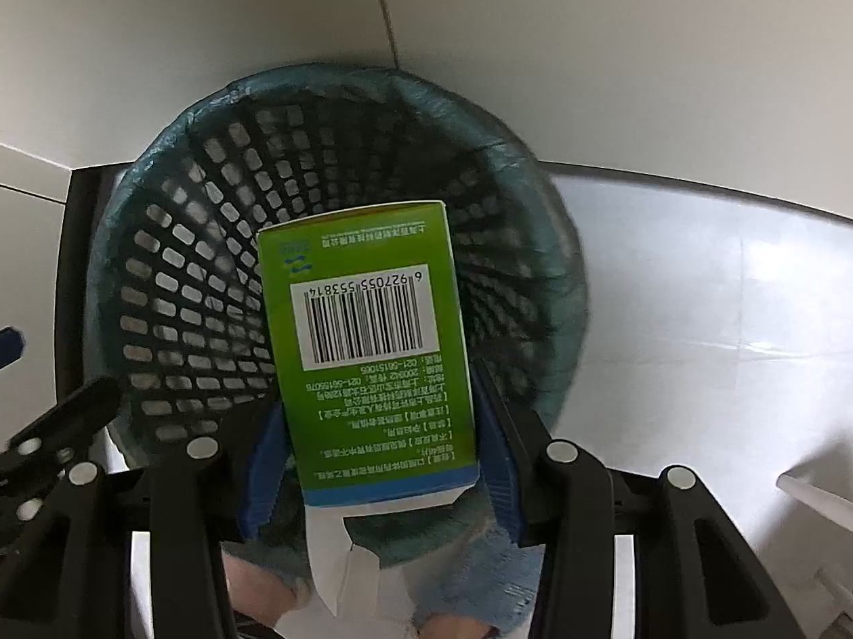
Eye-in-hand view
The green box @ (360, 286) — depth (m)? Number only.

0.100

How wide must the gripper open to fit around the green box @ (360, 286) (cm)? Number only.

4.6

